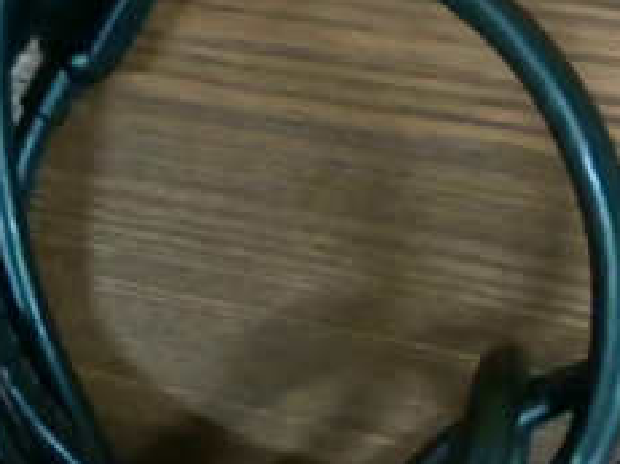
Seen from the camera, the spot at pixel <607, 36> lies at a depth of 0.135 meters.
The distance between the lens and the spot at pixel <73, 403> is 0.124 meters.
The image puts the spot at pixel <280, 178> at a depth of 0.137 meters.
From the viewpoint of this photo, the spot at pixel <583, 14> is 0.136 meters away.
